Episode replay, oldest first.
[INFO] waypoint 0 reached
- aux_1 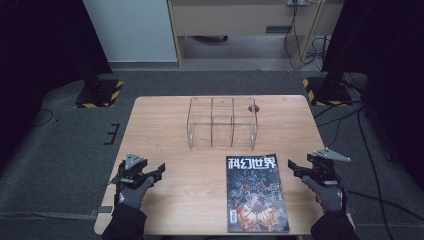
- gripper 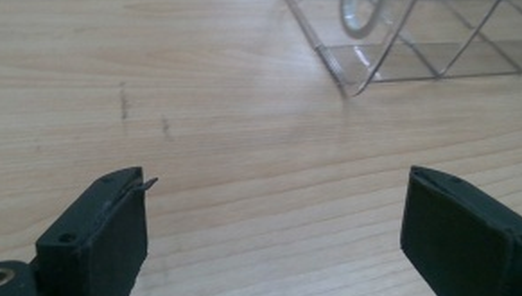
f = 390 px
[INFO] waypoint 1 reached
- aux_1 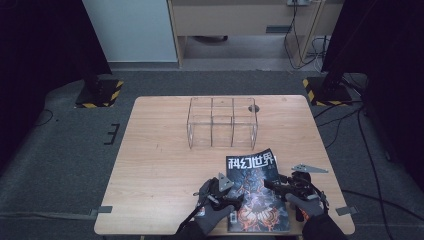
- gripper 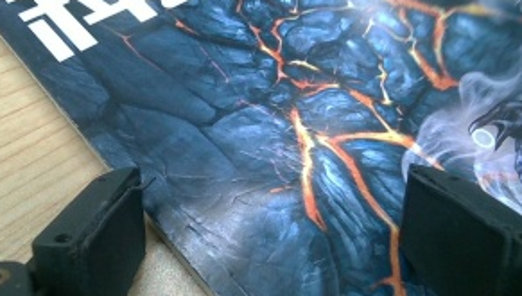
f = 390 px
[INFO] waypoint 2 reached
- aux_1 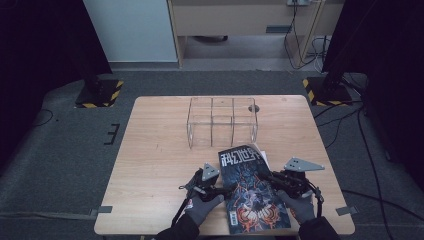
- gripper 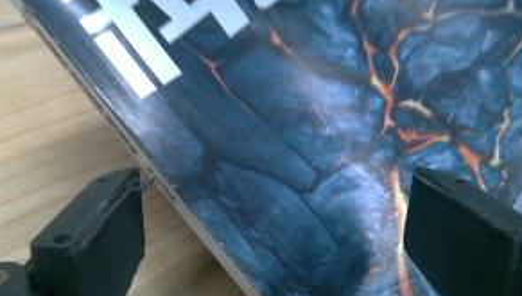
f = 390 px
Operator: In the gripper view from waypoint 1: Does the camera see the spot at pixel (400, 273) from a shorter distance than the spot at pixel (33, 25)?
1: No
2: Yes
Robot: 2
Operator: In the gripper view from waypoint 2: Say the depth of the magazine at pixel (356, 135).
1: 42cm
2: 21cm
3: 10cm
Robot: 3
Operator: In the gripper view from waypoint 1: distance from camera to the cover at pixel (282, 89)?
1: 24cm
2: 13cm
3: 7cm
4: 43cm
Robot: 2
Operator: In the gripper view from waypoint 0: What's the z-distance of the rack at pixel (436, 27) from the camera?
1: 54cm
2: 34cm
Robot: 2
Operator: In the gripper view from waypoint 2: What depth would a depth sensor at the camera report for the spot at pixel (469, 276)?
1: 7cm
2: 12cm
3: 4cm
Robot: 1
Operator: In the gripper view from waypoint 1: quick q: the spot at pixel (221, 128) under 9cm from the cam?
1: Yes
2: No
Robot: 2
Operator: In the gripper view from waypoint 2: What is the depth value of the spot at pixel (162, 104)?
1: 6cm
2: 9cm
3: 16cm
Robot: 2
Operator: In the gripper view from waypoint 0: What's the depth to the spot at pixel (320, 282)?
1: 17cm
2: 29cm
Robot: 1
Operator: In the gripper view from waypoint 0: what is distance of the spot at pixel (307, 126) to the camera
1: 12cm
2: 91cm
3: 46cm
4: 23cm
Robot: 4
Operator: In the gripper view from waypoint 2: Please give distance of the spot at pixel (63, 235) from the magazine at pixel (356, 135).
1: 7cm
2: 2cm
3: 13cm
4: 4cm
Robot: 1
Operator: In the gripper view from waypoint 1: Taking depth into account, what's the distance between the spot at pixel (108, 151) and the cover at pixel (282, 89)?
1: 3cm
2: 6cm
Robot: 2
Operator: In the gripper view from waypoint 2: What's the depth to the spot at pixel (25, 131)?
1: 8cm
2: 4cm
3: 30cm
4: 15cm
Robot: 4
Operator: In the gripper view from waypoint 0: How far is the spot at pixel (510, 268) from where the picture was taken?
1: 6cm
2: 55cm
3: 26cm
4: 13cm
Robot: 1
